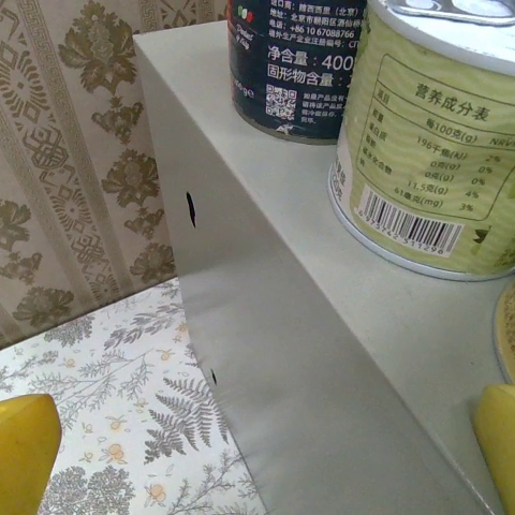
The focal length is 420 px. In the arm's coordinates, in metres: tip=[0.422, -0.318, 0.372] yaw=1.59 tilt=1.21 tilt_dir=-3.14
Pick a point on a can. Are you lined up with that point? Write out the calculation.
Can: at (468, 136)
Where the gripper would land, going straight down: below the picture
Error right in the picture ≈ 0.043 m
Error up in the picture ≈ 0.040 m
Picture right, in the arm's axes = (cos(yaw), sin(yaw)) = (cos(1.59), sin(1.59)) = (-0.019, 1.000)
Picture up, in the arm's axes = (-sin(yaw), cos(yaw)) = (-1.000, -0.019)
Move = error right × picture right + error up × picture up = 0.043 × (-0.019, 1.000) + 0.040 × (-1.000, -0.019) = (-0.041, 0.042) m
Goal = tip + move = (0.422, -0.318) + (-0.041, 0.042) = (0.381, -0.276) m
Length of the move = √((-0.041)² + 0.042²) = 0.059 m
Lined up (within 0.02 m)? 0.059 ≥ 0.02, so no
